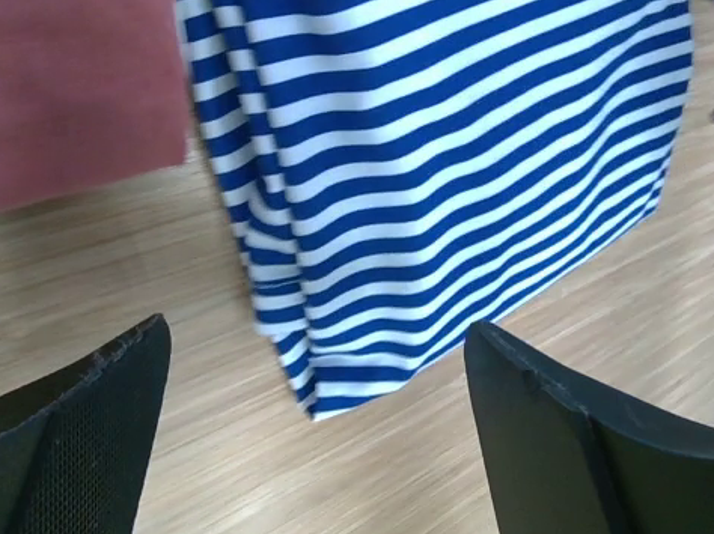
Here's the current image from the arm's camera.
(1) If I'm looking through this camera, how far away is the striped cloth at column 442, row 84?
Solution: 16.0 cm.
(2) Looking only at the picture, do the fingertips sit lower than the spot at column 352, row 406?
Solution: No.
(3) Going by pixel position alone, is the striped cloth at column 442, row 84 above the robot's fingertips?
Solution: Yes.
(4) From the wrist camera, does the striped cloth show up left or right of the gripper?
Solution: Right.
